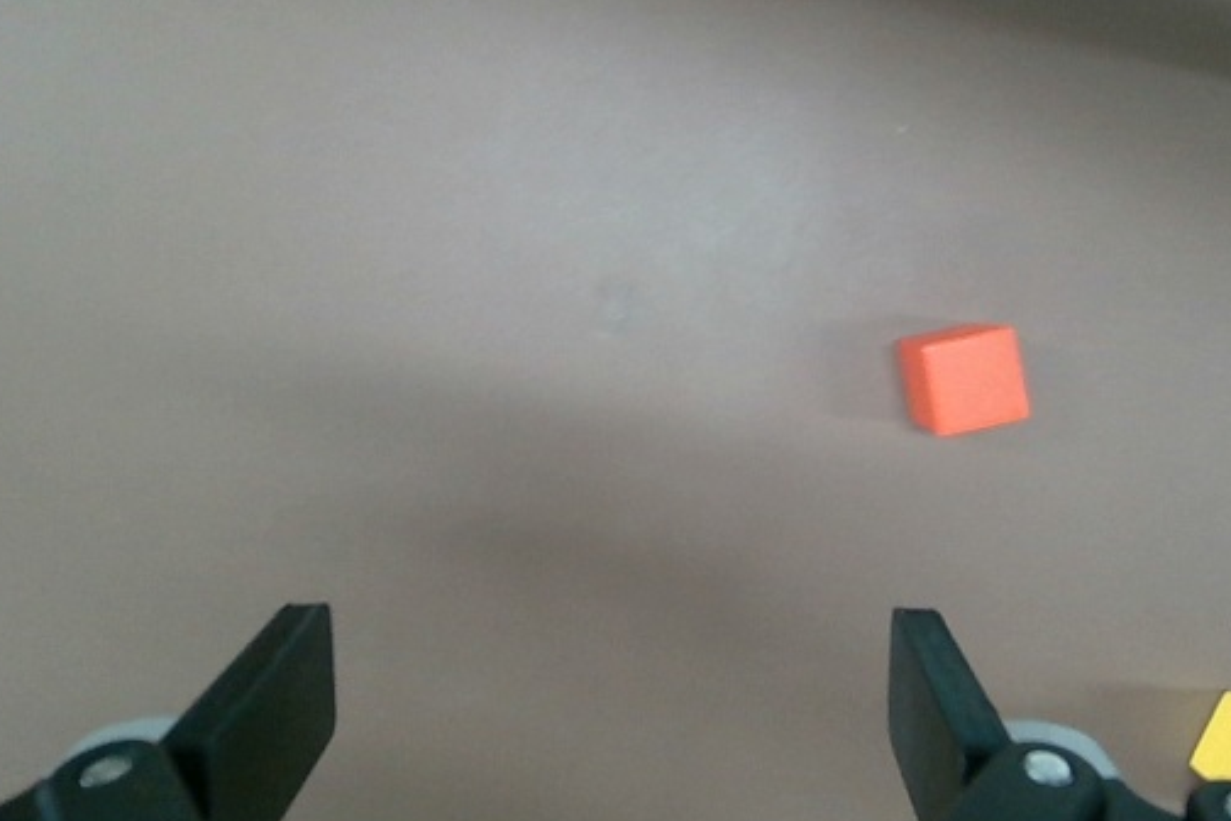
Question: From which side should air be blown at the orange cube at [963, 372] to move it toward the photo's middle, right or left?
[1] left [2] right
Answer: 2

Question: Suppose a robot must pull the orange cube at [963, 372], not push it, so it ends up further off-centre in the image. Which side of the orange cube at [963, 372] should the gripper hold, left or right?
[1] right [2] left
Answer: 1

